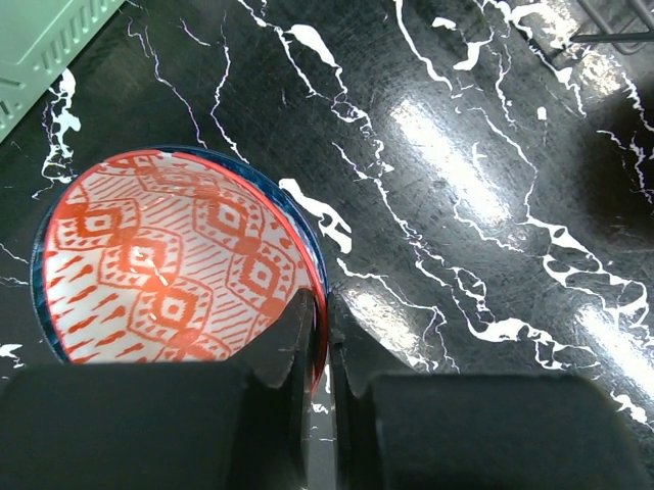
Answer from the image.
Camera distance of point column 120, row 392? Roughly is fine. Reply in plain English.
From the lens, point column 120, row 392 is about 32 mm away.
Do you think point column 335, row 166 or point column 45, row 283 is closer to the camera? Reply in plain English.
Between point column 45, row 283 and point column 335, row 166, the nearer to the camera turns out to be point column 45, row 283.
Can you tell how far point column 38, row 163 is from the camera? Roughly is fine. Reply in plain English.
Measured from the camera, point column 38, row 163 is 198 mm away.
Say the depth of point column 433, row 23. Roughly is fine. Reply in plain English.
Seen from the camera, point column 433, row 23 lies at a depth of 191 mm.
How far is point column 37, row 89 from where the picture was taken? Roughly is fine. Reply in plain English.
The distance between the camera and point column 37, row 89 comes out to 183 mm.
What's the depth to point column 126, row 82? Roughly is fine. Reply in plain English.
The photo places point column 126, row 82 at a depth of 191 mm.
Please estimate how far point column 120, row 392 lies from point column 433, row 23. Roughly is fine. Reply in plain English.
In the real scene, point column 120, row 392 and point column 433, row 23 are separated by 211 mm, point to point.
Quick check: how far is point column 45, row 283 from point column 37, row 89? Roughly is fine. Reply in plain English.
The distance of point column 45, row 283 from point column 37, row 89 is about 96 mm.
